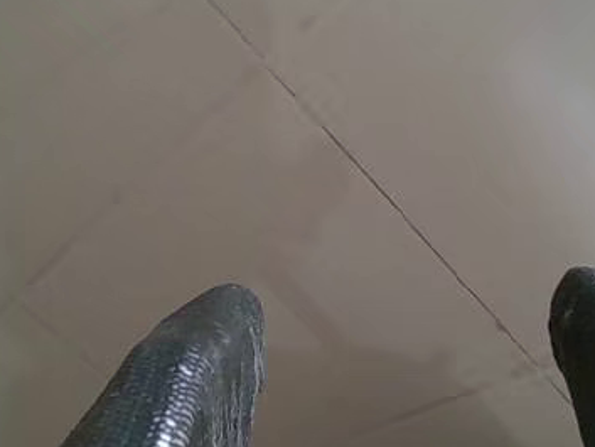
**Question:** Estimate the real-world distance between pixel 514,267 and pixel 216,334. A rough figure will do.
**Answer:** Approximately 25 centimetres

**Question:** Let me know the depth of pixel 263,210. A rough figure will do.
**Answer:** Approximately 33 centimetres

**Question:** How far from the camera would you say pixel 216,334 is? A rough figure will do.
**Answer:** Approximately 8 centimetres

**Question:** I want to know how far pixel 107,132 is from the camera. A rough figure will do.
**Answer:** Approximately 34 centimetres

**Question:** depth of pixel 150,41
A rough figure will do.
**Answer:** Approximately 30 centimetres

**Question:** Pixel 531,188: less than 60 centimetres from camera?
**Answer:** Yes

